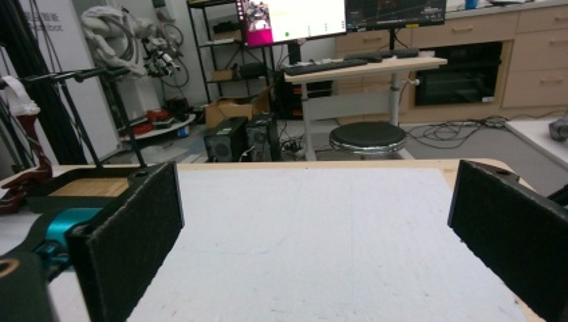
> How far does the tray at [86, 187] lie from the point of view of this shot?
0.48 m
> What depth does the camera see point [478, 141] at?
2.02 m
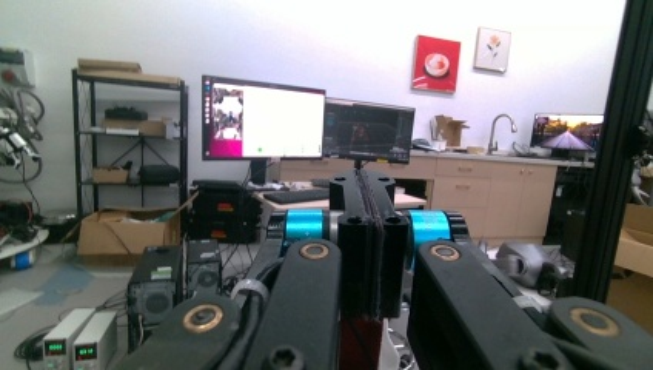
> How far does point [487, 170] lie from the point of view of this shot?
2.92 m
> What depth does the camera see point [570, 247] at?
2.82 m
